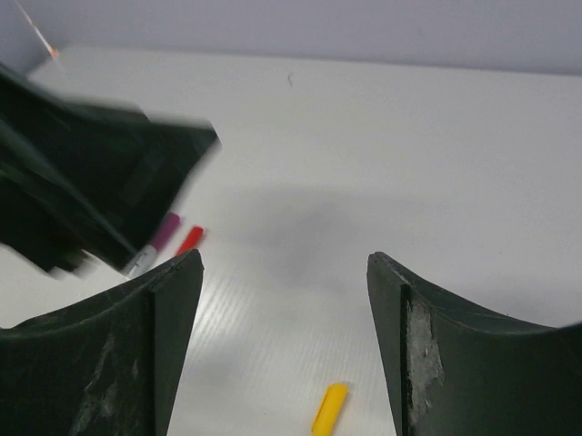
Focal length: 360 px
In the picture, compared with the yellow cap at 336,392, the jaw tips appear higher.
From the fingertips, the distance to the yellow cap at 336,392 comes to 15cm.
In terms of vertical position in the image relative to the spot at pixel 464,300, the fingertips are further up.
